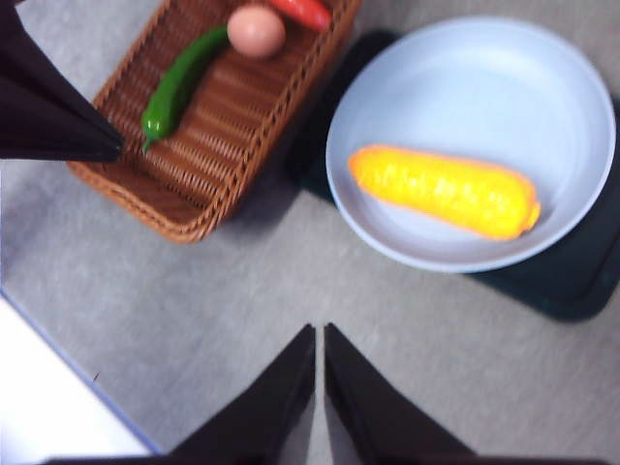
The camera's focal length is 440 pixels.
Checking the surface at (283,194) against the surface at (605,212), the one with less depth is the surface at (605,212).
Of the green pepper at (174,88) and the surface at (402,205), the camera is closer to the surface at (402,205).
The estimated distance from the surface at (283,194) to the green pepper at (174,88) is 6.0 in.
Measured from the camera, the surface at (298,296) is 14.0 in away.
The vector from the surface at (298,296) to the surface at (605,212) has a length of 9.1 in.
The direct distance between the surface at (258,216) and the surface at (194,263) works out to 2.9 in.
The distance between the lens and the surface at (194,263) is 15.7 in.
